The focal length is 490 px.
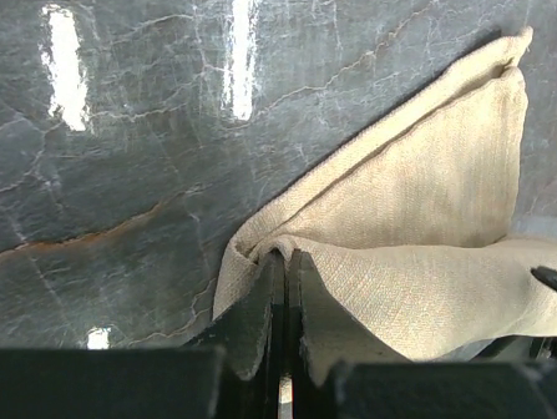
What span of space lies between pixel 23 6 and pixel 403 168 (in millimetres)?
141

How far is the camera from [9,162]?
0.099m

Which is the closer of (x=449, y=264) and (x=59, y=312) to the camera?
(x=59, y=312)

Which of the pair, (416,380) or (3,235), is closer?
(416,380)

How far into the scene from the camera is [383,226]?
19.5cm

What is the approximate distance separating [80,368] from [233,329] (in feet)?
0.180

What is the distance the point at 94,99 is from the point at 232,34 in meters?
0.038

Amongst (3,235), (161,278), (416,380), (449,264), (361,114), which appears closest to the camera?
(416,380)

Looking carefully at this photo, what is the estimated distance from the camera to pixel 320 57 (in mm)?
144

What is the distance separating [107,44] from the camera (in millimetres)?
103

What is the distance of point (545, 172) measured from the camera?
1.026ft

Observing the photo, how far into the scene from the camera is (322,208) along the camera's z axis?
0.167m

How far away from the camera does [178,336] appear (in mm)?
149

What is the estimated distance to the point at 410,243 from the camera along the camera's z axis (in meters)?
0.215

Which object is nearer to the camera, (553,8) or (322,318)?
(322,318)

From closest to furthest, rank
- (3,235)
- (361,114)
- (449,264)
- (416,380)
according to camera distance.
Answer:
(416,380) < (3,235) < (361,114) < (449,264)

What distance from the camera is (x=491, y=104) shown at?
216 millimetres

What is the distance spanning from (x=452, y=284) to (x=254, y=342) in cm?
13.1

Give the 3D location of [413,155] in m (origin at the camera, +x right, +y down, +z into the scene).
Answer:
(0.053, -0.021, 0.191)

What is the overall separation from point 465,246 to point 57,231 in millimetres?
201

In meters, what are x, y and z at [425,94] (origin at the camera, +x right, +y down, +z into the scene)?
(0.056, -0.044, 0.184)

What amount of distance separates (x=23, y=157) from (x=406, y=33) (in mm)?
127

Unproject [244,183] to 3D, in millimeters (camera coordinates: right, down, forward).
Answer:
(-10, -7, 143)
